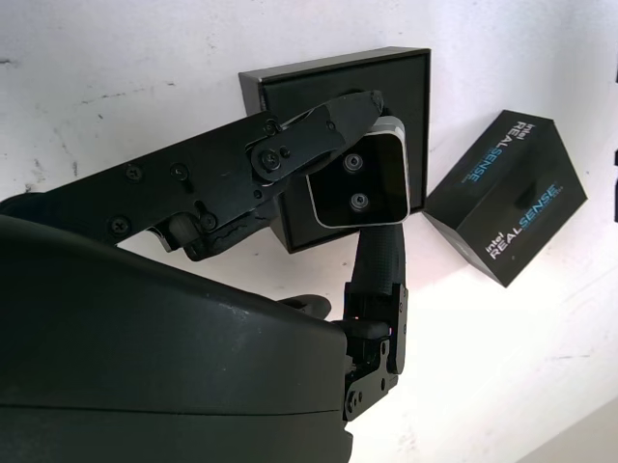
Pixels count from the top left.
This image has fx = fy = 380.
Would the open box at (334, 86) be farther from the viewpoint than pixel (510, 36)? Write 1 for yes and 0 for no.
0
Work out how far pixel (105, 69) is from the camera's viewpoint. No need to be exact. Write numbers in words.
seven inches
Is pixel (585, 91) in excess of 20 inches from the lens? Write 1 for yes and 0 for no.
0
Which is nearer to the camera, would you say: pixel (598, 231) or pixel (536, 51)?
pixel (536, 51)
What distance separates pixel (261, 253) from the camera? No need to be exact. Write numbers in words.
nine inches
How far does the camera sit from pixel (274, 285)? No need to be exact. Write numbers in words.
ten inches
